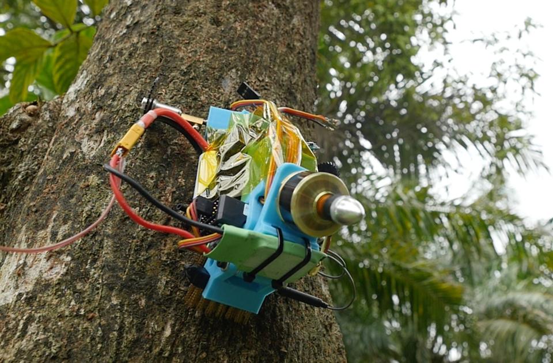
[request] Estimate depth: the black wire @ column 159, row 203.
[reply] approx. 55.2 centimeters
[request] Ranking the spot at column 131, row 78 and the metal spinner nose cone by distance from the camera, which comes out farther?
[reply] the spot at column 131, row 78
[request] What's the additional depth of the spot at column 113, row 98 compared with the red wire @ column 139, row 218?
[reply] approx. 17.1 centimeters
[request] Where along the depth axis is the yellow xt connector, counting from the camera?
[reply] approx. 59.0 centimeters
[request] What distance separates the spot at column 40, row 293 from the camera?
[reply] approx. 60.9 centimeters
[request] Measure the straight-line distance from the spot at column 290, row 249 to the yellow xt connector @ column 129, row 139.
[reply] approx. 14.8 centimeters
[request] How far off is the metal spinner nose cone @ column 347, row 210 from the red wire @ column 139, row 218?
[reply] approx. 15.2 centimeters
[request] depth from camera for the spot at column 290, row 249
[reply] approx. 54.6 centimeters
